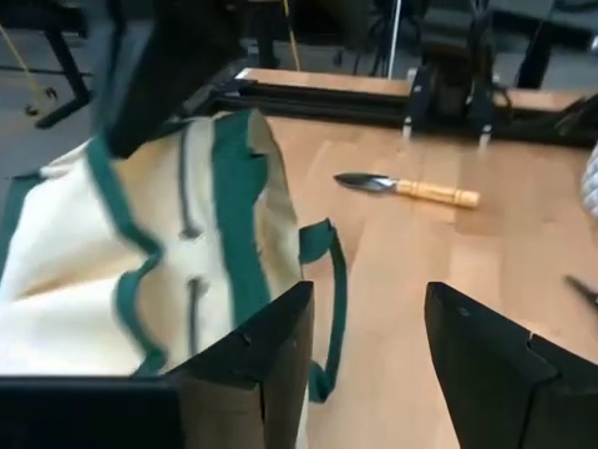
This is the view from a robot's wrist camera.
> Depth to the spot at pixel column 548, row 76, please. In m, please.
About 1.356 m.
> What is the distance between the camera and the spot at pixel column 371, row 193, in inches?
About 18.7 in.
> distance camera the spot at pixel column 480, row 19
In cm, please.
About 45.3 cm.
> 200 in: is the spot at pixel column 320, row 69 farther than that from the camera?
No.
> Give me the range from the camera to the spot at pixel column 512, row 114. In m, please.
About 0.553 m.
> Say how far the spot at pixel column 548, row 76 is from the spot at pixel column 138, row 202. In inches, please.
About 62.9 in.
